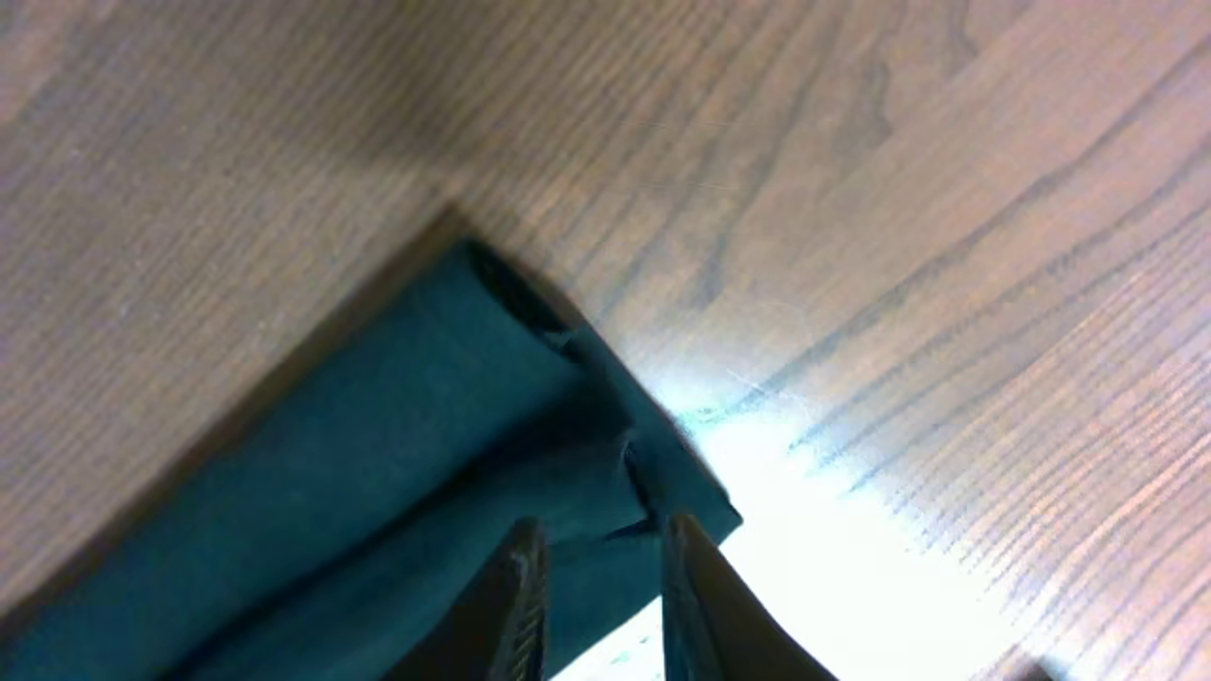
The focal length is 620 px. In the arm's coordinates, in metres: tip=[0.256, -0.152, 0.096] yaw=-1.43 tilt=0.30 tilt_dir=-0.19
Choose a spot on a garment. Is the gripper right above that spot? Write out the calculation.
Garment: pixel (473, 422)
Spot straight below the gripper: (568, 397)
Offset right in the picture ≈ -0.030 m
Offset up in the picture ≈ -0.008 m
Picture right, in the arm's axes = (cos(yaw), sin(yaw)) = (cos(-1.43), sin(-1.43)) = (0.140, -0.990)
Picture up, in the arm's axes = (-sin(yaw), cos(yaw)) = (0.990, 0.140)
Move = offset right · picture right + offset up · picture up = -0.030 · (0.140, -0.990) + (-0.008) · (0.990, 0.140) = (-0.012, 0.029) m
Goal = tip + move = (0.256, -0.152) + (-0.012, 0.029) = (0.244, -0.123) m
Length of the move = √((-0.012)² + 0.029²) = 0.031 m
Lined up (within 0.02 m)? 0.031 ≥ 0.02, so no
